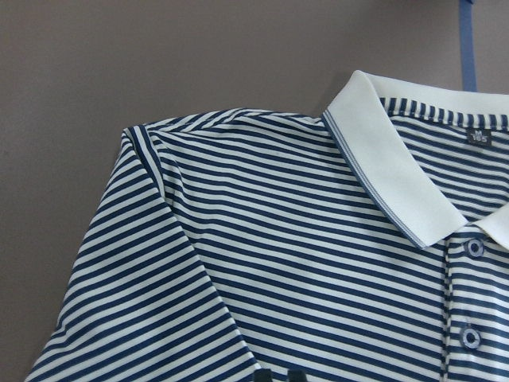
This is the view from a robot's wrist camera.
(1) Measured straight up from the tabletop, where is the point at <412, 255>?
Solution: around 0 mm
